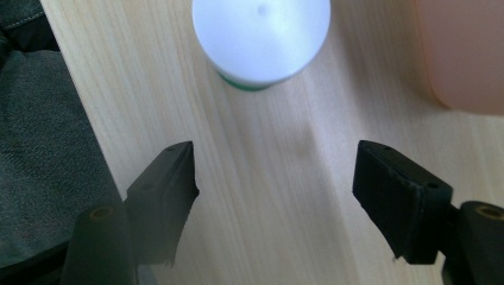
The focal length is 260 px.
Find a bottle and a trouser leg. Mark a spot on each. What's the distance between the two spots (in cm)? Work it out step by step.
Bottle: at (262, 39), depth ~ 7.2 cm
Trouser leg: at (37, 147), depth ~ 19.0 cm
Offset in the image plane ~ 16.5 cm
Depth offset = 19.0 - 7.2 = 11.8 cm
Straight-line distance = sqrt(offset in the image plane**2 + depth offset**2) = sqrt(16.5**2 + 11.8**2) = 20.3 cm
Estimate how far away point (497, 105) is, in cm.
10.0
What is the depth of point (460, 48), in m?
0.108
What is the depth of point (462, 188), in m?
0.144
